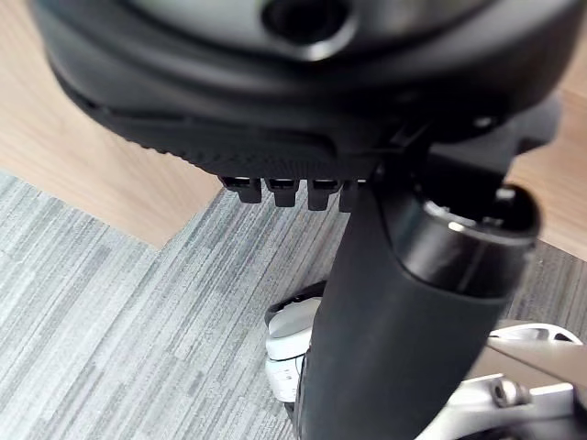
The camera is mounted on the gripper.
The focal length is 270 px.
the spot at (362, 392)/the wooden panel located at (83, 173) closer to camera:
The spot at (362, 392)
front-most of the spot at (489, 388), the spot at (57, 166):
The spot at (489, 388)
camera range to the spot at (49, 411):
52 cm
